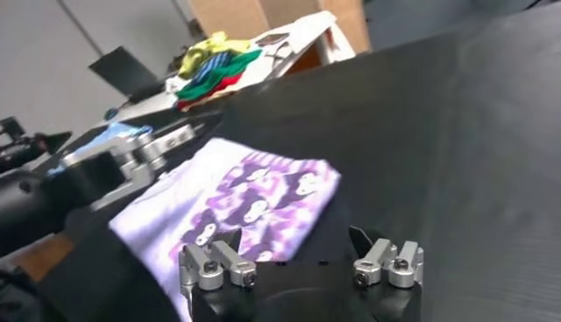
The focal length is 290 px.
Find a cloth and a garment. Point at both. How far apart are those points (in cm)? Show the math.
Cloth: pixel (258, 192), depth ≈ 33.1 cm
Garment: pixel (191, 92), depth ≈ 86.4 cm
Difference across the image ≈ 35.0 cm
Depth difference = 86.4 − 33.1 = 53.3 cm
Straight-line distance = √(difference across the image² + depth difference²) = √(35.0² + 53.3²) = 63.8 cm
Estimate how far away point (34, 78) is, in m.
2.60
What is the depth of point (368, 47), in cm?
256.2
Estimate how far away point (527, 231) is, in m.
0.19
